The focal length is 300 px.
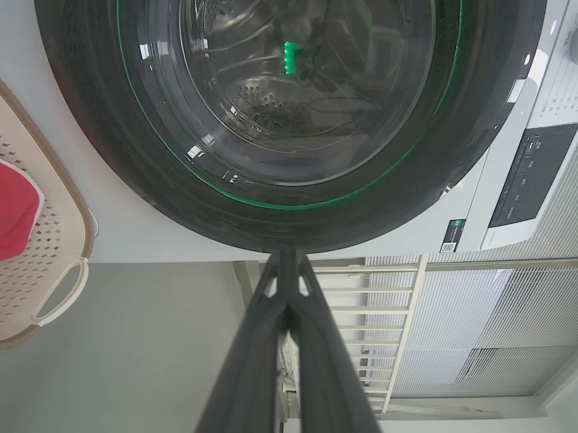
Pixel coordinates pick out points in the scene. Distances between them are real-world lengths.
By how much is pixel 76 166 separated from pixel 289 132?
299mm

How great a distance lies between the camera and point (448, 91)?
0.979 feet

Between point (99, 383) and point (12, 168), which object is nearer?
point (12, 168)

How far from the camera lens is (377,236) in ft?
1.285

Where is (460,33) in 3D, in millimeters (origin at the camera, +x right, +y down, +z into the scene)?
(162, -173, 268)

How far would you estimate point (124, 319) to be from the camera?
707 millimetres

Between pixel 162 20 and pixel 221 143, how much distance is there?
0.151m

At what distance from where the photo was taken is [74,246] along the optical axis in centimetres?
42.5

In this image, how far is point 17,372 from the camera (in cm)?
43.6

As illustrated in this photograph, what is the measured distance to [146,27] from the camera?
30.1cm

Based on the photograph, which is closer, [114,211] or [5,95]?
[5,95]

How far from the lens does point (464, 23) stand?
0.264 m

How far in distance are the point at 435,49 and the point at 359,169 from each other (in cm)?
15.3

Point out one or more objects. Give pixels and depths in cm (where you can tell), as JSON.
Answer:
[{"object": "door", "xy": [142, 151]}, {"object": "basket", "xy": [71, 210], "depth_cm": 41.3}]

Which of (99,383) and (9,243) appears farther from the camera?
(99,383)

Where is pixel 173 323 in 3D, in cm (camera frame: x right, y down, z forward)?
(-37.3, 34.5, 95.2)

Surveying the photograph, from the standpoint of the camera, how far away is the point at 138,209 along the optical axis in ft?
1.398

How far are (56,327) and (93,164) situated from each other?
32.8 centimetres
